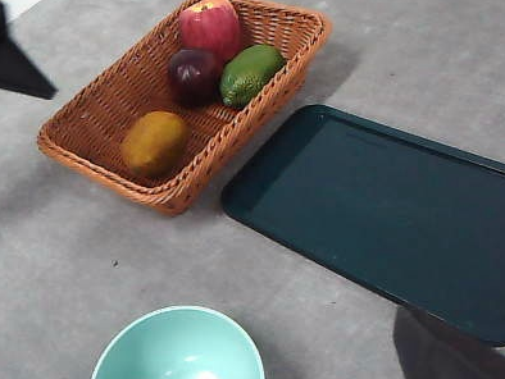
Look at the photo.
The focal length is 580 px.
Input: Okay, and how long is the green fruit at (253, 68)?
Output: 7.2 cm
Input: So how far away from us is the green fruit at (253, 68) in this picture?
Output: 57.6 cm
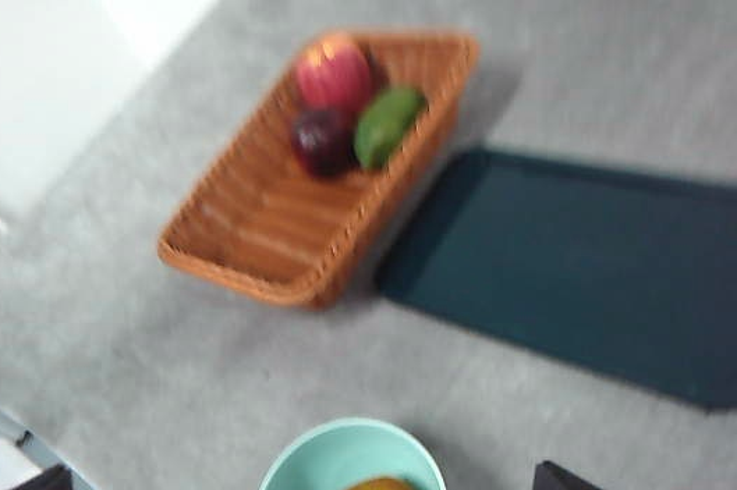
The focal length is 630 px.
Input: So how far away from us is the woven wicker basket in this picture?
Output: 57.2 cm
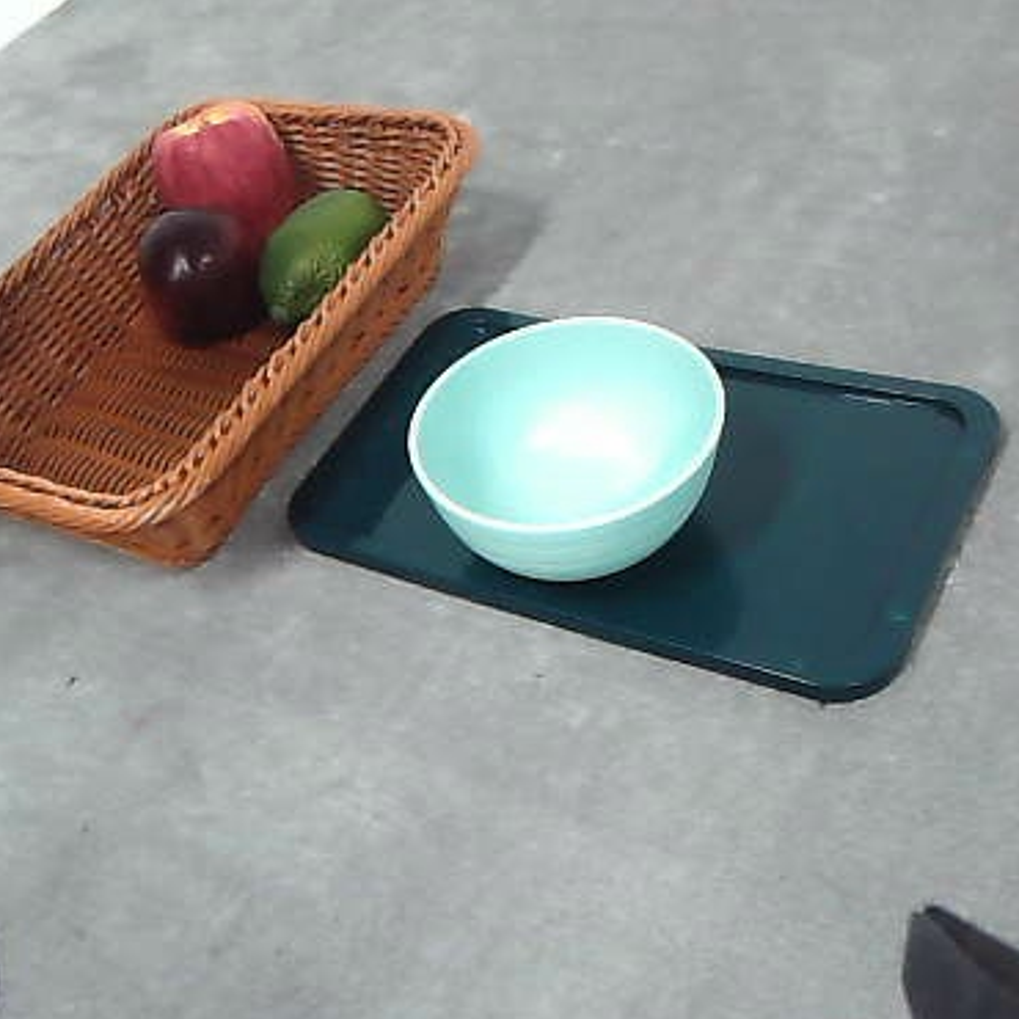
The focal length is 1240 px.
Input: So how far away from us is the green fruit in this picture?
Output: 57.8 cm
